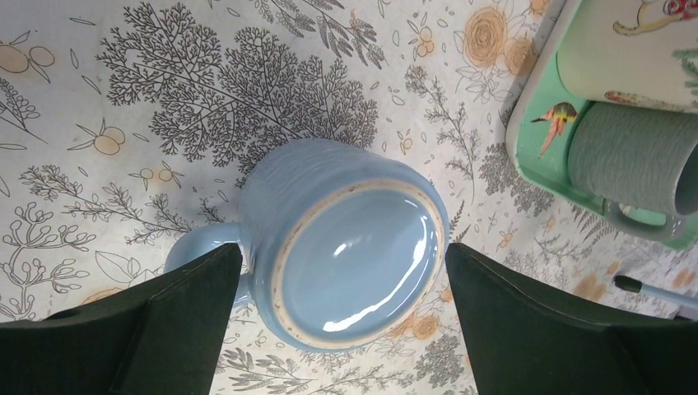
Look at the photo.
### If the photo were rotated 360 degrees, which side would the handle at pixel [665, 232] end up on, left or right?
Right

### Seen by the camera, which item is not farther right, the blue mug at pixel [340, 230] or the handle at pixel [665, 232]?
The blue mug

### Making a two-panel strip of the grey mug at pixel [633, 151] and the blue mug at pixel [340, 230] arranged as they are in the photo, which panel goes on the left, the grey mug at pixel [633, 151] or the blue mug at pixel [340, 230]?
The blue mug

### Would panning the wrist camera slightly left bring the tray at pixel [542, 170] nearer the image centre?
No

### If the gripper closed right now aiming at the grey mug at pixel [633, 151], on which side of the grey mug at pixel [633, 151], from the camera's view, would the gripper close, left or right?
Left

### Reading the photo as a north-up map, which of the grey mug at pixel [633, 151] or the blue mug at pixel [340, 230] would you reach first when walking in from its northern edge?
The grey mug

